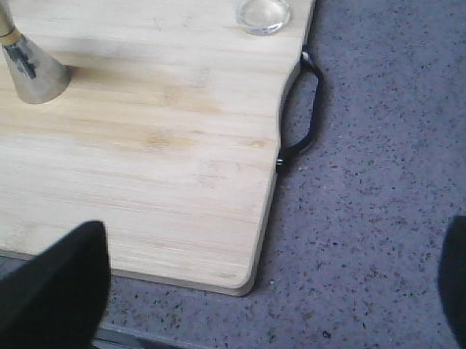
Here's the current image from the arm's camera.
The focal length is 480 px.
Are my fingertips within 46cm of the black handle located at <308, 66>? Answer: Yes
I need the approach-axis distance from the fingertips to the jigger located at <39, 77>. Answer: I'd say 0.243m.
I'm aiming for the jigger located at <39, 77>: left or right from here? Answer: Confirmed: left.
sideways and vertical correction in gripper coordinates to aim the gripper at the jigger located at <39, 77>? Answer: It's 0.173m to the left and 0.022m down.
